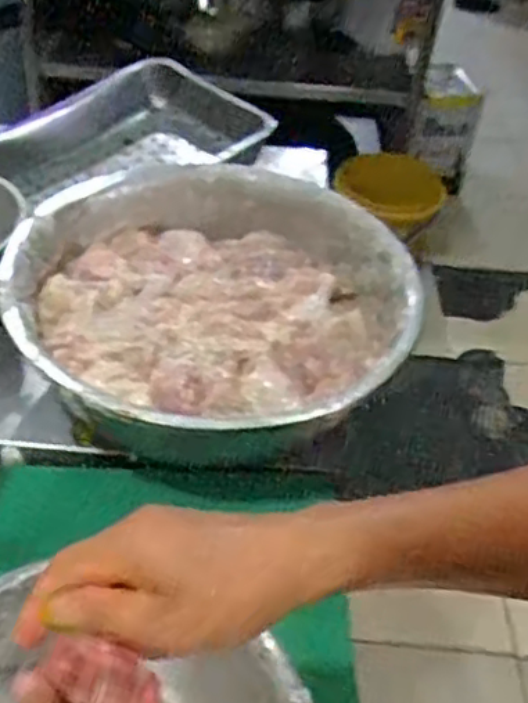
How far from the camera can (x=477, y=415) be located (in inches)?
78.87

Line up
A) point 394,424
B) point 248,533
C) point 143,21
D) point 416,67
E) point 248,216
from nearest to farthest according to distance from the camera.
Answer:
point 248,533 < point 248,216 < point 394,424 < point 143,21 < point 416,67

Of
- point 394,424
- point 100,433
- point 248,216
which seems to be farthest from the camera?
point 394,424

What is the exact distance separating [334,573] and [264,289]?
471 mm

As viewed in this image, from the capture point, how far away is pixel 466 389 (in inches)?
80.56

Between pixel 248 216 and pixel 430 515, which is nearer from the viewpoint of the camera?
pixel 430 515

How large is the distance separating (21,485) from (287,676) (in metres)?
0.332

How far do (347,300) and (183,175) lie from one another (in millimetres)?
226

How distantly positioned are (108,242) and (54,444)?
230mm

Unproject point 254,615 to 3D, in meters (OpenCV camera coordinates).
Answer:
(-0.005, 0.124, 0.391)

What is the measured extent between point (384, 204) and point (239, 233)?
145.7 centimetres

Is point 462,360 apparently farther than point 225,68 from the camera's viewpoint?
No

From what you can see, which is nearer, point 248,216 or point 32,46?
point 248,216

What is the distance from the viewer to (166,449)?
2.407ft

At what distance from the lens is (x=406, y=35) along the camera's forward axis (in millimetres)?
2434

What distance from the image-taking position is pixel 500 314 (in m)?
2.213

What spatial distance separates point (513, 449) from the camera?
1.951 m

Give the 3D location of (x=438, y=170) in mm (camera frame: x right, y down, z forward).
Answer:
(517, -537, 2421)

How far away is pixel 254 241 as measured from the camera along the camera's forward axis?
88.3 cm

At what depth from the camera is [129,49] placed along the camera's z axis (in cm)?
235.9

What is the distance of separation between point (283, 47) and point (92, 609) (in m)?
2.157

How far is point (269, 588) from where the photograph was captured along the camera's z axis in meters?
0.392

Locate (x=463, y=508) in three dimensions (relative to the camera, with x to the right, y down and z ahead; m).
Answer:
(0.097, 0.077, 0.412)
